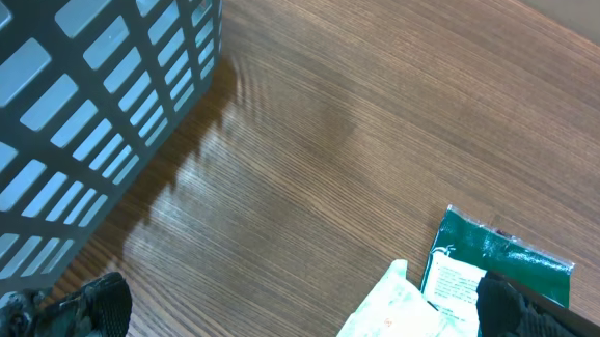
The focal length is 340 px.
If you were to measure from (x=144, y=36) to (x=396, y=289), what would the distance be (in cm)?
26.9

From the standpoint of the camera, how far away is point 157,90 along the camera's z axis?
224mm

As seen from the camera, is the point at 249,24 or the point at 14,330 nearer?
the point at 14,330

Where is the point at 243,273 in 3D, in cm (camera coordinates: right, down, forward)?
(-4.8, 8.9, 28.7)

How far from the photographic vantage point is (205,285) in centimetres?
28.1

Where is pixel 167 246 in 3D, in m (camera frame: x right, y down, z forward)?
(-0.113, 0.066, 0.288)

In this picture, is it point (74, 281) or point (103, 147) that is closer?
point (103, 147)

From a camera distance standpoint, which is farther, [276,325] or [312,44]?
[312,44]

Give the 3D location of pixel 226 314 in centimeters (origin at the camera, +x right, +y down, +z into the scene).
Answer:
(-6.0, 12.0, 27.6)

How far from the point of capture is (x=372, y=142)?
33.8 cm

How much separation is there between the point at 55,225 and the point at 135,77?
102mm

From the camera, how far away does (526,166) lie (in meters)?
0.348

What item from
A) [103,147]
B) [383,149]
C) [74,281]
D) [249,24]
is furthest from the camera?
[249,24]

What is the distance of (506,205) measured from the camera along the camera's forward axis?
1.087ft

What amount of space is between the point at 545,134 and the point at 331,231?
0.267 metres

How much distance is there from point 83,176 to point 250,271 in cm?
14.8

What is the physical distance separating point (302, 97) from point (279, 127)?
41 mm

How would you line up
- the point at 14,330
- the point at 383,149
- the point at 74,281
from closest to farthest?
the point at 14,330 → the point at 74,281 → the point at 383,149

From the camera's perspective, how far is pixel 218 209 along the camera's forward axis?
30.2cm

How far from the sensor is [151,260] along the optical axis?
28.3 centimetres

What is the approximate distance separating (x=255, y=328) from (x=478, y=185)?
0.252 metres

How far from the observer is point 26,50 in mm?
122

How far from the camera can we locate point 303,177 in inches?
12.57
